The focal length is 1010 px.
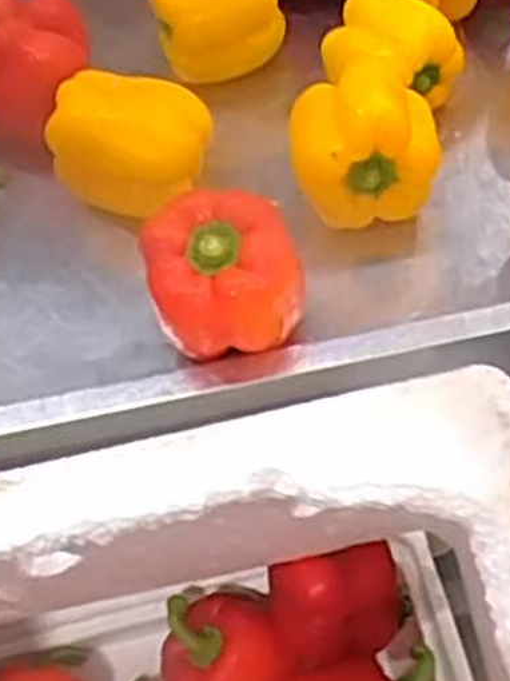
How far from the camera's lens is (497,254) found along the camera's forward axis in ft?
2.084

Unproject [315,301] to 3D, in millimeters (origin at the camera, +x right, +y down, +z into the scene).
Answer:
(39, -25, 648)

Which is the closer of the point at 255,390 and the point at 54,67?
the point at 255,390

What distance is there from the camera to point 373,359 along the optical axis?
1.911ft

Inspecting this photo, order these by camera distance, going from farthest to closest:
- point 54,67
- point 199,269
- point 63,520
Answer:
point 54,67 → point 199,269 → point 63,520

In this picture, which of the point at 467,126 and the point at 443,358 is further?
the point at 467,126

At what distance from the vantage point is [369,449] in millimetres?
411

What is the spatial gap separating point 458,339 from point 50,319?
0.839ft

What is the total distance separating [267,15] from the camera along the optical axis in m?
0.714

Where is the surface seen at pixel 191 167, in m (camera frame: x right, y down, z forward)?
(-0.039, -0.109, 0.642)

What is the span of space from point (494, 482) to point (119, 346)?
296mm

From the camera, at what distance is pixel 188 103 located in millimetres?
658

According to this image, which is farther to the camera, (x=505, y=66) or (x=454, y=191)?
(x=505, y=66)

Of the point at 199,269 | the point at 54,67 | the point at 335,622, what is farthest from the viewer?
the point at 54,67

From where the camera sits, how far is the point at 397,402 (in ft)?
1.381

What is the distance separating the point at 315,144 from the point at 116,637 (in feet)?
1.239

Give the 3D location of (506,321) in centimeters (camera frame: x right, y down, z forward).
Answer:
(14.6, -1.1, 57.6)

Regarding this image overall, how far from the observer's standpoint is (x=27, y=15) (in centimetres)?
69.9

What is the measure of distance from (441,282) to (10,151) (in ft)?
1.040

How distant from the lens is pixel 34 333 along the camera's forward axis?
0.642 meters

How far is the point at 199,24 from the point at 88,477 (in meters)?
0.385

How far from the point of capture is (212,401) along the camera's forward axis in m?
0.586

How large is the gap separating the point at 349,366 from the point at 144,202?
0.177 m
